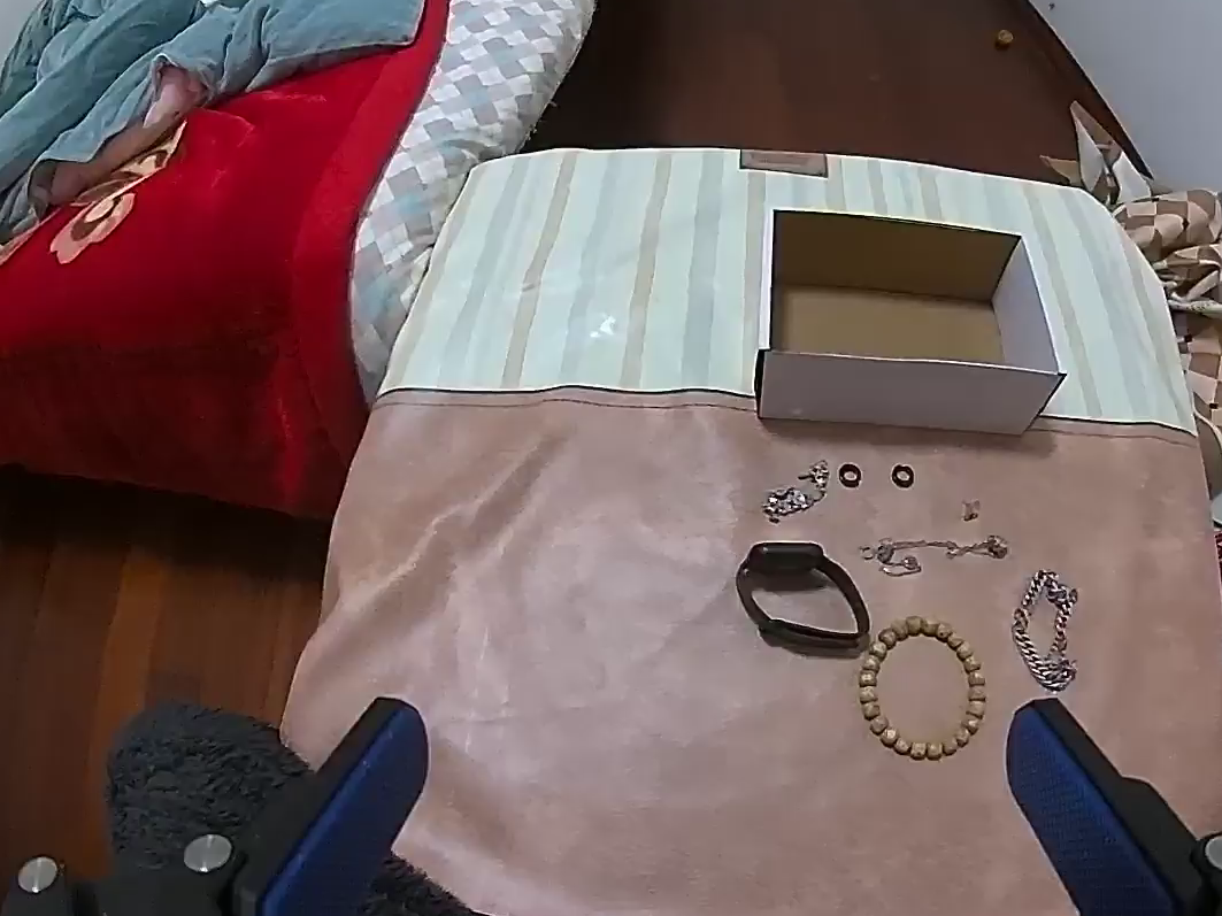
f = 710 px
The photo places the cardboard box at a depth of 464 millimeters.
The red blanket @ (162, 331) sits 470 millimeters from the camera.
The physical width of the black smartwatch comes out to 67 millimeters.
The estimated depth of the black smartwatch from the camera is 370 millimeters.
